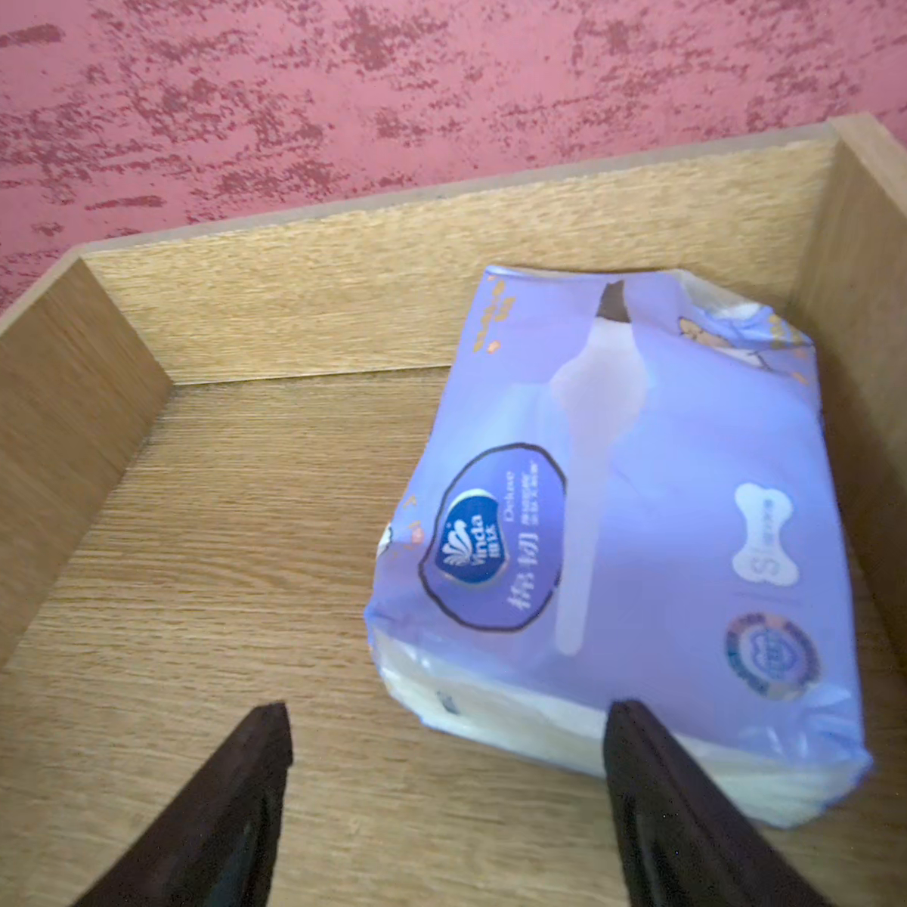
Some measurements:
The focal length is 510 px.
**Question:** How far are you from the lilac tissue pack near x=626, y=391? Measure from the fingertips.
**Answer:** About 8.9 cm.

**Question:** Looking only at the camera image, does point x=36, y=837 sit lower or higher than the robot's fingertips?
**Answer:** Lower.

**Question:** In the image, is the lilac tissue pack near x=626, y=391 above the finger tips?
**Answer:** Yes.

